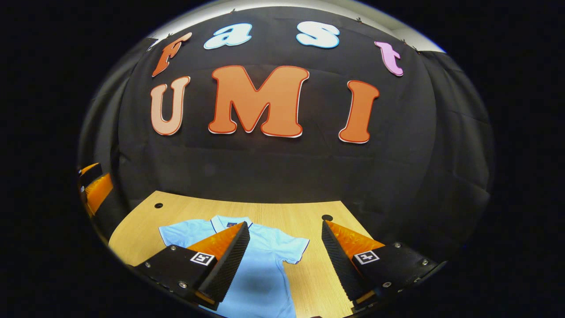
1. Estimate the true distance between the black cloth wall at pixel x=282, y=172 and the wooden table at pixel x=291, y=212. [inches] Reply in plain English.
About 8.3 inches, straight-line.
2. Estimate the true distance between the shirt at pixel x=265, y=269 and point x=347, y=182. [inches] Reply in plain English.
About 21.5 inches, straight-line.
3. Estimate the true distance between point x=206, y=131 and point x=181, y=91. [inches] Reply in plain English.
About 9.7 inches, straight-line.
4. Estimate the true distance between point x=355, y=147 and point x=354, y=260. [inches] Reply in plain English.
About 22.3 inches, straight-line.
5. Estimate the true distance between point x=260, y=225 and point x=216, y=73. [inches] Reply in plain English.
About 26.4 inches, straight-line.
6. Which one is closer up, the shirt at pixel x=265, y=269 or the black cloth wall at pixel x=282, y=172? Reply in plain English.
Should be the shirt.
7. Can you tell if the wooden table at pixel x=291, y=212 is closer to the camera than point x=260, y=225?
No
